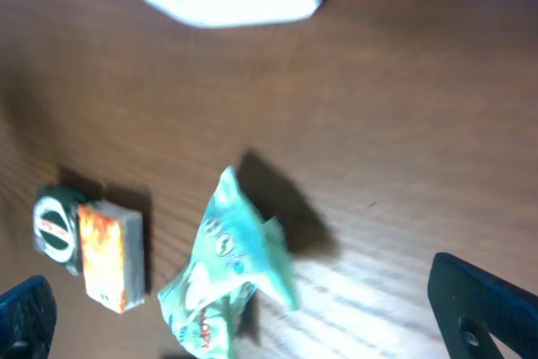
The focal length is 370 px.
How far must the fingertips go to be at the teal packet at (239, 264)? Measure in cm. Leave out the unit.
9.8
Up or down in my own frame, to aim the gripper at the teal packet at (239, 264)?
down
